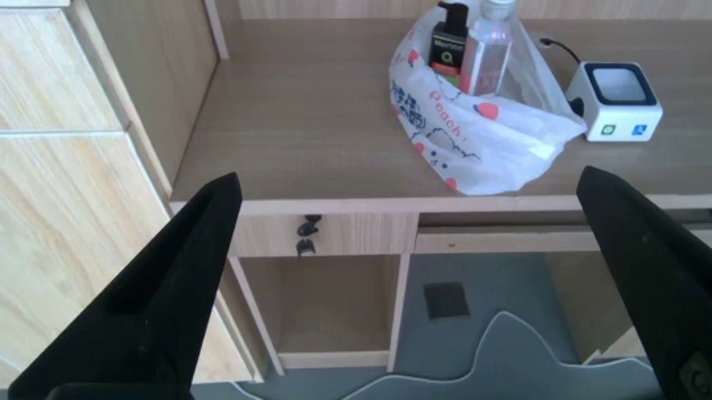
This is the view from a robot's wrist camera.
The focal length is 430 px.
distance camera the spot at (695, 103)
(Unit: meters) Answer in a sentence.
The picture puts the spot at (695, 103) at a depth of 0.655m.
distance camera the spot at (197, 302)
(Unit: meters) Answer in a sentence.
The picture puts the spot at (197, 302) at a depth of 0.104m.
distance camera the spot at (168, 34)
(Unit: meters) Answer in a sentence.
The picture puts the spot at (168, 34) at a depth of 0.521m.
